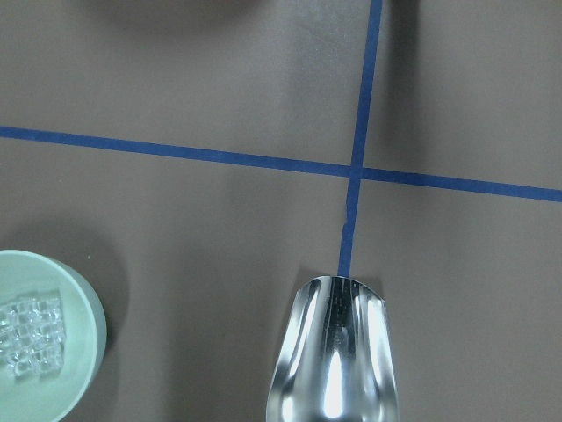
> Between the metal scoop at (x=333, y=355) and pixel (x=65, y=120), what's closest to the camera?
metal scoop at (x=333, y=355)
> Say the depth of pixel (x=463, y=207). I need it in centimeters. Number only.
34.4
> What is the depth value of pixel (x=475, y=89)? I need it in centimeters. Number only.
34.9
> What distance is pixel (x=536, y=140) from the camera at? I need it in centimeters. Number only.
34.4
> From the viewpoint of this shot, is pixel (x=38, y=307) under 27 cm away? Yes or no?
no
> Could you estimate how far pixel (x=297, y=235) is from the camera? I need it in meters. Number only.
0.350
